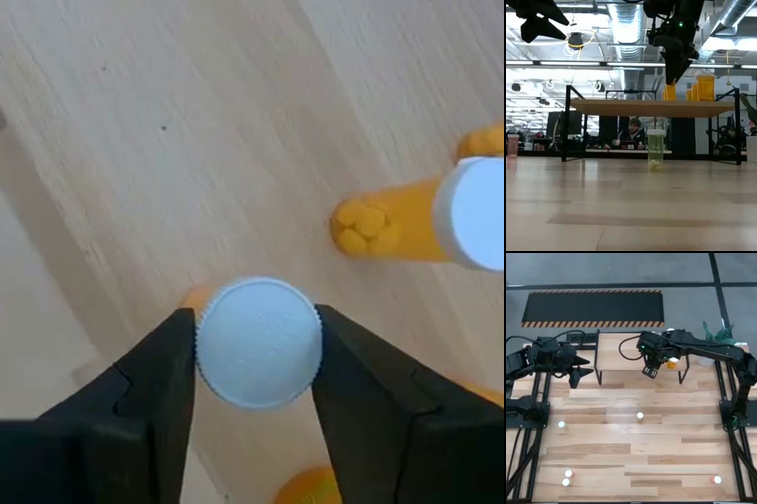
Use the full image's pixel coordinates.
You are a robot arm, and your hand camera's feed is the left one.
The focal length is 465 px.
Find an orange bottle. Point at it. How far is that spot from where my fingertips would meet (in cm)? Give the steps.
Where the fingertips would meet: at (249, 327), depth ≈ 10.9 cm
Orange bottle: at (257, 341), depth ≈ 9.4 cm
Forward = object depth - fingertip depth = 9.4 - 10.9 = -1.5 cm
Right of the fingertips ≈ 0.0 cm
Down from the fingertips ≈ 0.0 cm
Total distance = sqrt(forward^2 + right^2 + down^2) = sqrt((-1.5)^2 + 0.0^2 + 0.0^2) = 1.5 cm
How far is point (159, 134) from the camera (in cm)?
15.0
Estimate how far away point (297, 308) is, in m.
0.095
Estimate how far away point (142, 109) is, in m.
0.149
